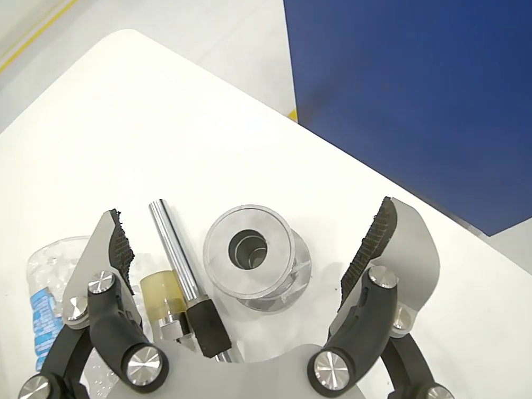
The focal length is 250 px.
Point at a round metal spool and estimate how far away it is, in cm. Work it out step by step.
Position in the image: (277, 277)
Opposite edges: (236, 297), (280, 216)
Size in the image = sqrt((280 - 236)^2 + (297 - 216)^2) = 92 px
Actual size ≈ 4.2 cm
Distance = focal length * actual size / size in the image = 250 * 4.2 / 92 = 11.4 cm
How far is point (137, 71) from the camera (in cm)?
30.4
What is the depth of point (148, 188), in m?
0.229
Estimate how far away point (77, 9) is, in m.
2.009
